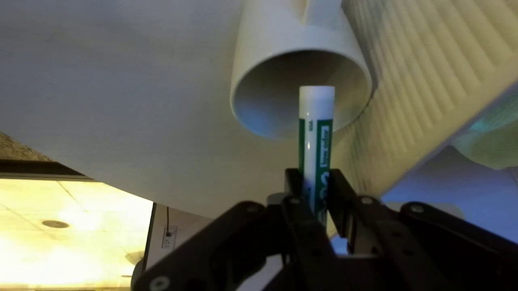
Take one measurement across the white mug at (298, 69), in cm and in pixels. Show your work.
Real size ≈ 7.2 cm
Endpoints: (232, 69), (368, 69)
Size in the image = 368 - 232 = 136 px
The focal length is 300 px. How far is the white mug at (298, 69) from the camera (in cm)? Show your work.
Depth = focal length × real size / size in the image = 300 × 7.2 / 136 = 15.9 cm
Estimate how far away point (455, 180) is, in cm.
37.6
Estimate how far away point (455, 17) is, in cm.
11.3
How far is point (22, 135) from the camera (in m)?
0.376
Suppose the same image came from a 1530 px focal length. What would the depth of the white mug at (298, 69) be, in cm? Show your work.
Depth = focal length × real size / size in the image = 1530 × 7.2 / 136 = 81.0 cm
